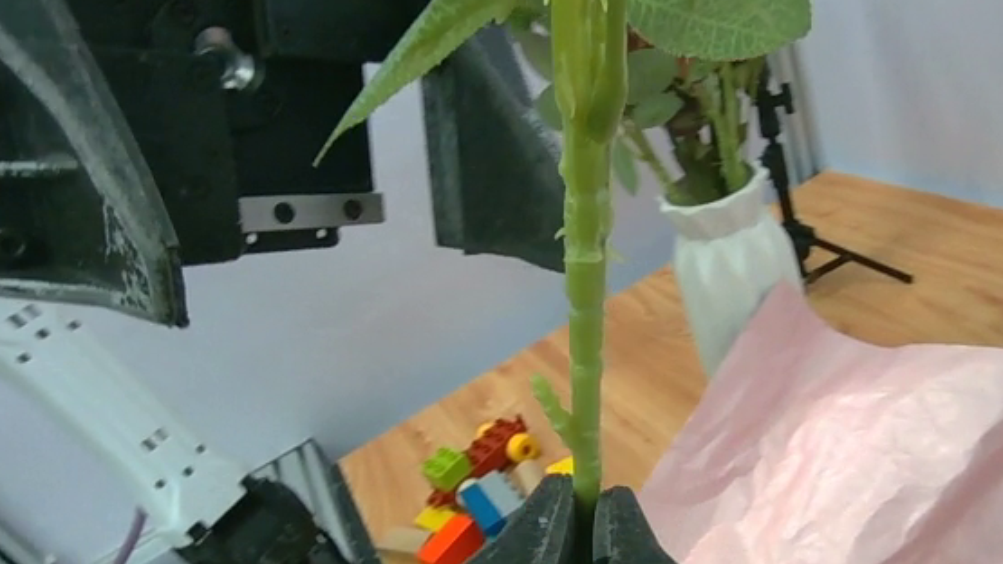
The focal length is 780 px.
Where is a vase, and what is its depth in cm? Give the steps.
Position in the image: (736, 255)
Opposite edges: (680, 289), (793, 252)
Apparent span = sqrt((793 - 680)^2 + (289 - 252)^2) = 119 px
Real span: about 7.5 cm
Distance = focal length * real span / apparent span = 780 * 7.5 / 119 = 49.2 cm
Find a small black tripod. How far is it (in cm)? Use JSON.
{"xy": [772, 102], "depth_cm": 68.6}
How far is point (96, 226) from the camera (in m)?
0.135
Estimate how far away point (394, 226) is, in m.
0.835
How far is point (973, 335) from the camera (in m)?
0.662
